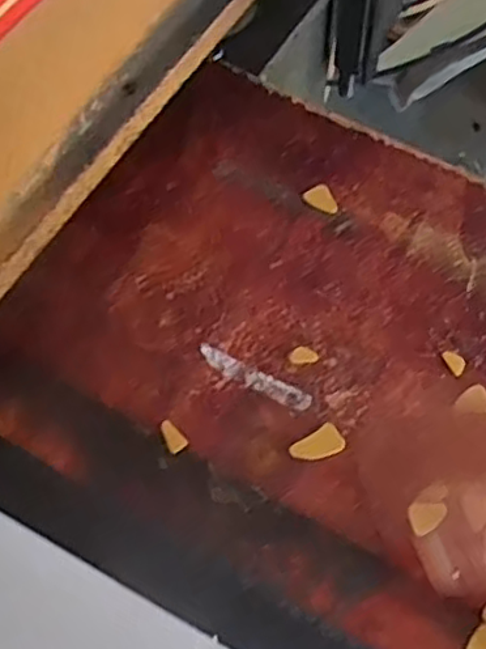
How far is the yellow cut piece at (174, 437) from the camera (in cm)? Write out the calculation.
Edge pixels: (161, 423), (184, 450)
Physical span: about 2.5 cm
Span in the image = sqrt((184 - 161)^2 + (450 - 423)^2) = 35 px
Focal length: about 770 px
Depth = focal length * physical span / span in the image = 770 * 2.5 / 35 = 55.0 cm
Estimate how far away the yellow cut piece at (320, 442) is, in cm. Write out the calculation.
Edge pixels: (292, 458), (337, 429)
Physical span: about 3.8 cm
Span in the image = sqrt((337 - 292)^2 + (458 - 429)^2) = 54 px
Depth = focal length * physical span / span in the image = 770 * 3.8 / 54 = 54.2 cm
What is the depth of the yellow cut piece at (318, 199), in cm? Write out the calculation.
Edge pixels: (302, 200), (336, 200)
Physical span: about 2.7 cm
Span in the image = 336 - 302 = 34 px
Depth = focal length * physical span / span in the image = 770 * 2.7 / 34 = 61.1 cm
